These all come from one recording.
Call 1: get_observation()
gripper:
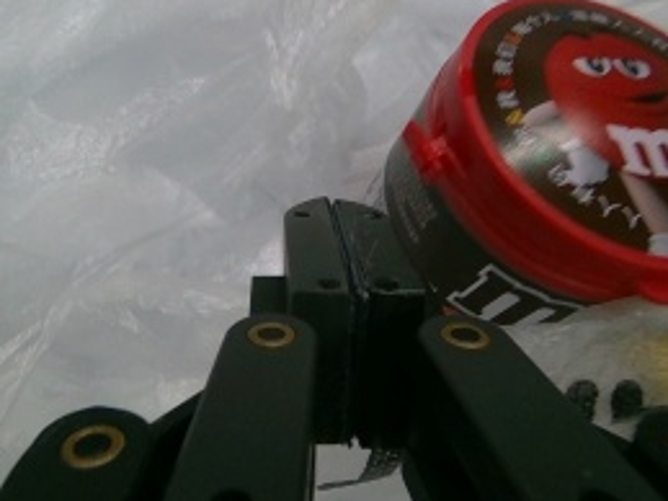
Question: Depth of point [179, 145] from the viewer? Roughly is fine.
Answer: Approx. 0.18 m.

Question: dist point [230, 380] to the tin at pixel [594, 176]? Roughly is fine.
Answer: Approx. 0.07 m.

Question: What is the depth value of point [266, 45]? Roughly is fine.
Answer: Approx. 0.21 m.

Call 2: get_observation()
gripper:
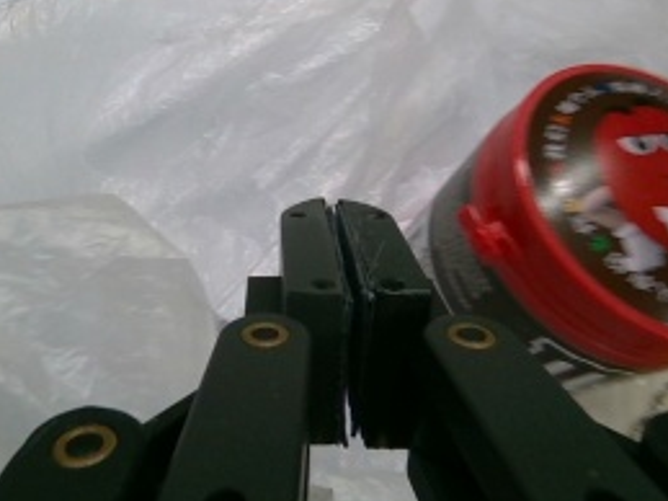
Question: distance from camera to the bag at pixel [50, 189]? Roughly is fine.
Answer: Approx. 0.16 m.

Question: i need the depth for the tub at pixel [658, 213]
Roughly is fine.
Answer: Approx. 0.11 m.

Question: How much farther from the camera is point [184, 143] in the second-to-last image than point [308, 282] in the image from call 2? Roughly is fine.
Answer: 0.10 m.

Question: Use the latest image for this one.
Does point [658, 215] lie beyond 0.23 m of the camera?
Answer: No.

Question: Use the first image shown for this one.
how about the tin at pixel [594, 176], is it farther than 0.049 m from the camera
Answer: Yes.

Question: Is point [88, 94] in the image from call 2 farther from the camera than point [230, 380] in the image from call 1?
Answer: Yes.

